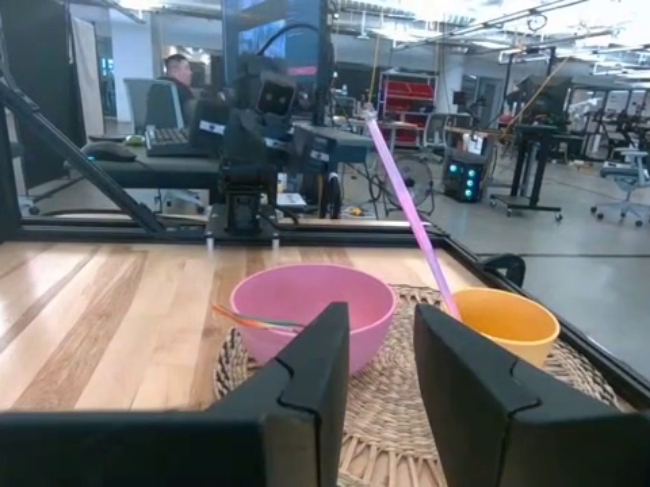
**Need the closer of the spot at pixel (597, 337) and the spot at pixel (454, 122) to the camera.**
The spot at pixel (597, 337)

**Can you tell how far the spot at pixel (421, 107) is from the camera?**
547 cm

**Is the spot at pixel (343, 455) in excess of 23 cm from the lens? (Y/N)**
Y

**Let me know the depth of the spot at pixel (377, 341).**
37 cm

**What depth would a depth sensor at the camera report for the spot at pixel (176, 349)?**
45 cm

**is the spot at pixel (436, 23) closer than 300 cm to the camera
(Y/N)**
N

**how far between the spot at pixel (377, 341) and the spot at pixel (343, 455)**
9 cm

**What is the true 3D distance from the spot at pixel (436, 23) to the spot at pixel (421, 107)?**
106 cm

